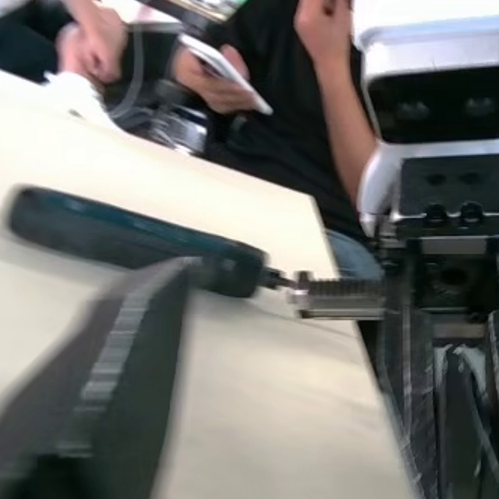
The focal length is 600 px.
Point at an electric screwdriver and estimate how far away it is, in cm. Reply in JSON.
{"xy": [133, 229], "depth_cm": 38.9}
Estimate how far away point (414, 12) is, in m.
0.147
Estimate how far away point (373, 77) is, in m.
0.153
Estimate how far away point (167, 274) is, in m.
0.089
